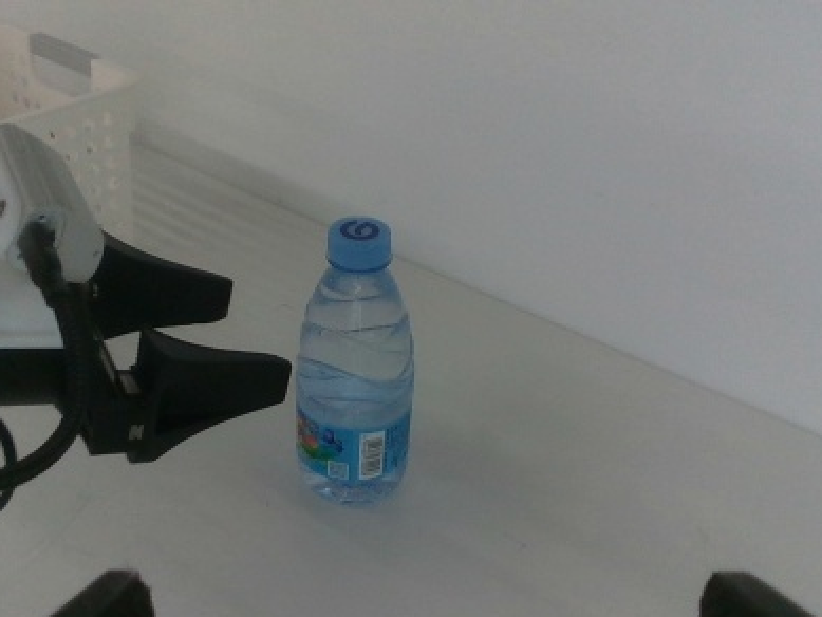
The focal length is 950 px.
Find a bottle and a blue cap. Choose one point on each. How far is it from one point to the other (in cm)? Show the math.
Bottle: pixel (353, 362), depth ≈ 48.3 cm
Blue cap: pixel (360, 233), depth ≈ 47.1 cm
Gap in the image plane ≈ 6.4 cm
Depth gap = 48.3 - 47.1 = 1.2 cm
Straight-line distance = √(gap in the image plane² + depth gap²) = √(6.4² + 1.2²) = 6.5 cm
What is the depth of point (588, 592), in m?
0.496
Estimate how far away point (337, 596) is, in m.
0.485
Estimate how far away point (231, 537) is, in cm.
51.4
